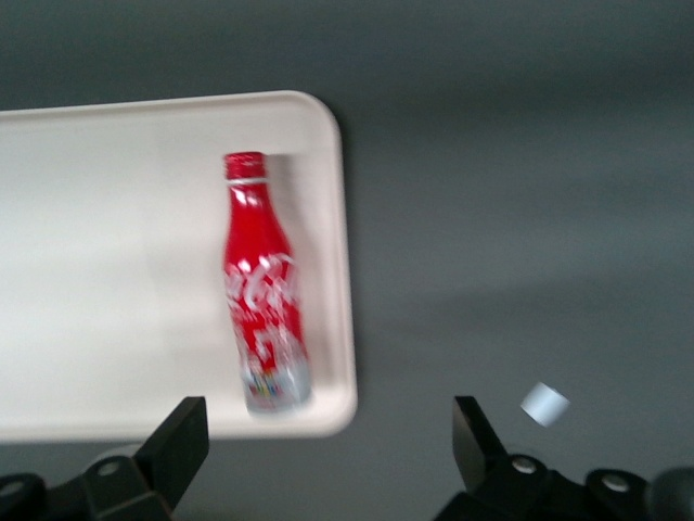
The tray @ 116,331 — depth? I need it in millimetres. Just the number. 339
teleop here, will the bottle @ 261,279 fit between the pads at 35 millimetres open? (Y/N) N.
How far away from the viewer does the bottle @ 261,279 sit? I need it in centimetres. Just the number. 29.9
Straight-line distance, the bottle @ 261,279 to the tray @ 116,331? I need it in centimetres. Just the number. 14.1
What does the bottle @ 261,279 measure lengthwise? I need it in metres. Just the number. 0.196
